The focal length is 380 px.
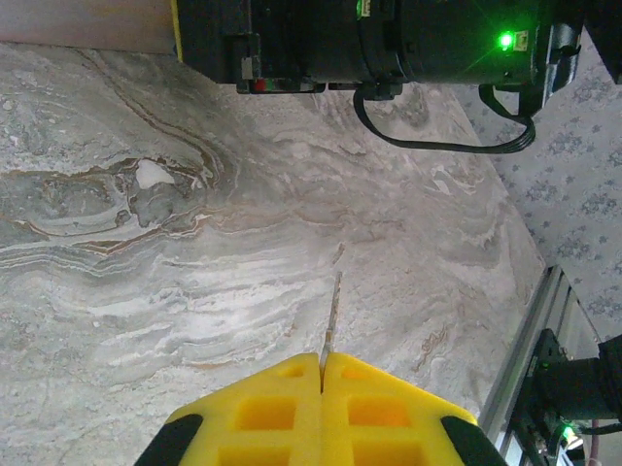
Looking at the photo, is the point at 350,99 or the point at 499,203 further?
the point at 499,203

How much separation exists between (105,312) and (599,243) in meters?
0.747

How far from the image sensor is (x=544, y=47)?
13.5cm

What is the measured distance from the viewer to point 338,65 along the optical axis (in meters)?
0.172

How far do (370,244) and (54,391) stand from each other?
0.804 ft

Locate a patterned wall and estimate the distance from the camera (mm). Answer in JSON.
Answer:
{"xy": [583, 175], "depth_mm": 630}

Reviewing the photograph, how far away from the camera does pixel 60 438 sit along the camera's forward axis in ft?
0.498

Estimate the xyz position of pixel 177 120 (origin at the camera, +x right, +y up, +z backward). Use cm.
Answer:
(-9.0, 7.4, -24.8)

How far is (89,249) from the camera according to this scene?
185 mm

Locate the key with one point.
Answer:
(332, 306)

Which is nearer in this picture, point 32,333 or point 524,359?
point 32,333

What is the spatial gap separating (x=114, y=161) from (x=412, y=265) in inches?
10.53

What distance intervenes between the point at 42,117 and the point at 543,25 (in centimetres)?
22.8

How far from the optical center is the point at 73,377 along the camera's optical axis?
0.162m

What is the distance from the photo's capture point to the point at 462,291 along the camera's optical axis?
0.413 meters

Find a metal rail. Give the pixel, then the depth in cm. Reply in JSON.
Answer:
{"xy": [522, 367], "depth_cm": 44.1}

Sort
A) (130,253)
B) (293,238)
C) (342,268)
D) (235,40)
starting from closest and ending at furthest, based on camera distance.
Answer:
1. (235,40)
2. (130,253)
3. (293,238)
4. (342,268)

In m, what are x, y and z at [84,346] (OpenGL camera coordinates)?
(-0.103, -0.050, -0.168)

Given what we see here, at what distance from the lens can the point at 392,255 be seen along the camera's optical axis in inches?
13.80

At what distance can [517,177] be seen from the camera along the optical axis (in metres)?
0.690
